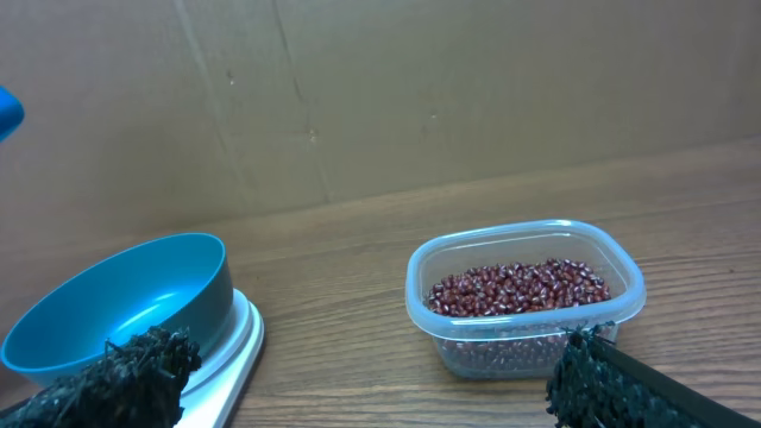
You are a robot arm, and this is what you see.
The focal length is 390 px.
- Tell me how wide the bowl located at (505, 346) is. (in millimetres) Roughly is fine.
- 150 millimeters
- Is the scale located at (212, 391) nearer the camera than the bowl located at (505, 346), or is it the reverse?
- The bowl
